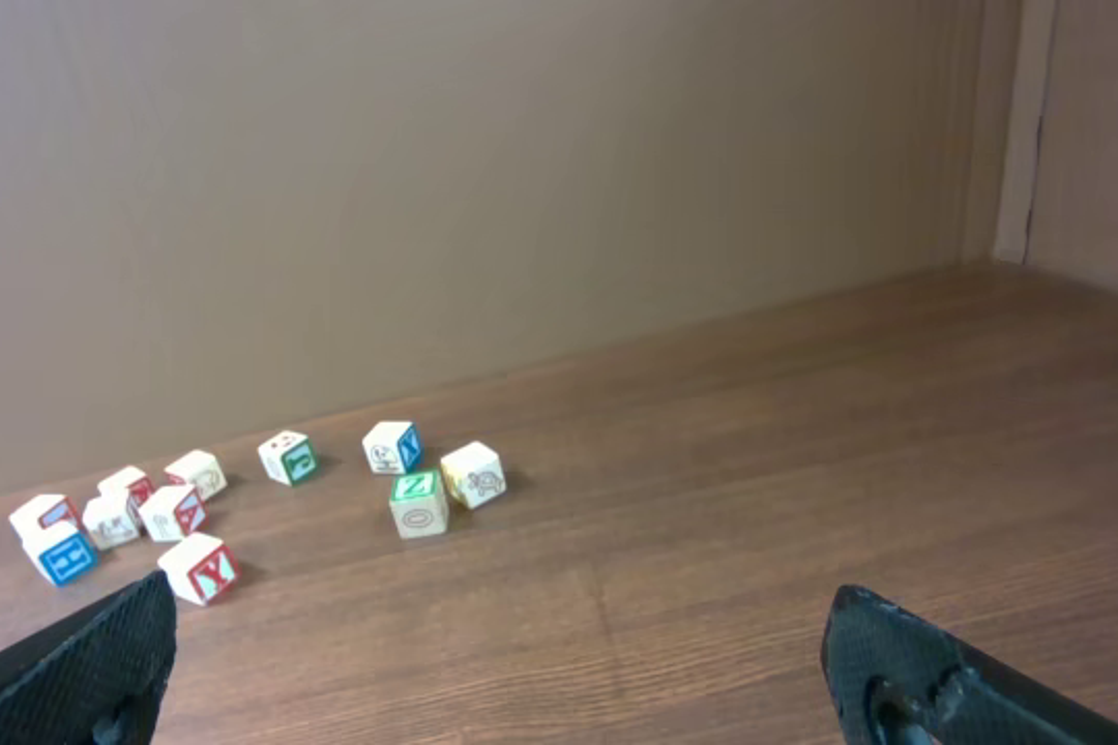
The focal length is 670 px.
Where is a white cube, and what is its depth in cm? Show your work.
Location: (201, 568)
Opposite edges: (182, 543), (217, 594)
Size in the image = sqrt((217 - 182)^2 + (594 - 543)^2) = 62 px
Real size: about 3.9 cm
Distance = focal length * real size / size in the image = 670 * 3.9 / 62 = 42.1 cm
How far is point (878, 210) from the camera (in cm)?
62.9
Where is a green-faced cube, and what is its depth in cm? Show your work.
Location: (417, 499)
Opposite edges: (411, 475), (426, 534)
Size in the image = sqrt((426 - 411)^2 + (534 - 475)^2) = 61 px
Real size: about 3.8 cm
Distance = focal length * real size / size in the image = 670 * 3.8 / 61 = 41.7 cm
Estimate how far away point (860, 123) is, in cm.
59.5
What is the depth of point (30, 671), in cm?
6.7
